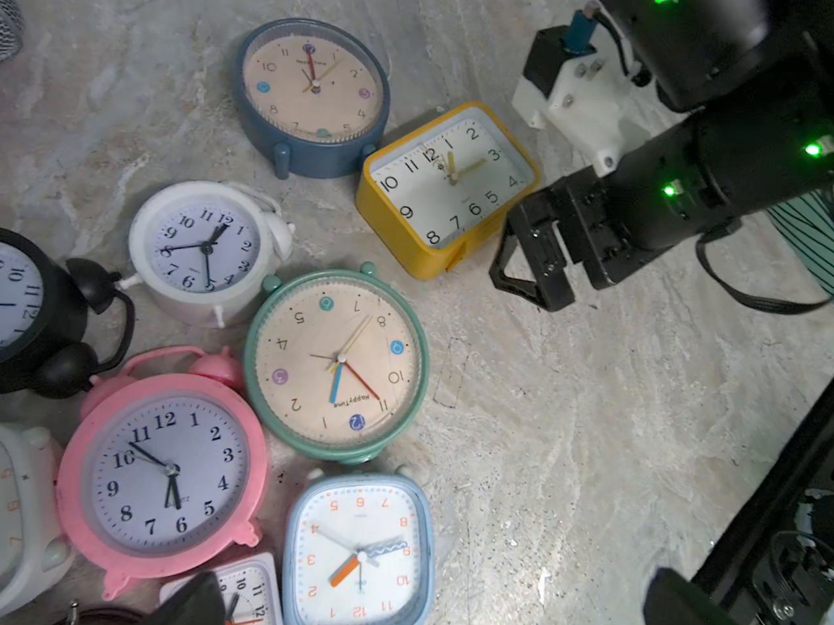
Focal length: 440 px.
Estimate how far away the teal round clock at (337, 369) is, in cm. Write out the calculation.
Physical span ≈ 12.7 cm
Opposite edges: (323, 271), (351, 463)
Span in the image = √((351 − 323)² + (463 − 271)²) = 194 px
Distance = focal length × physical span / span in the image = 440 × 12.7 / 194 = 28.8 cm
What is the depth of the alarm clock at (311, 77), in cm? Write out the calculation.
Physical span ≈ 13.6 cm
Opposite edges: (311, 19), (313, 178)
Span in the image = √((313 − 311)² + (178 − 19)²) = 159 px
Distance = focal length × physical span / span in the image = 440 × 13.6 / 159 = 37.6 cm
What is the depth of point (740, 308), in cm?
46.4
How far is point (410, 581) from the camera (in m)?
0.280
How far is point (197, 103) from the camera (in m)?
0.363
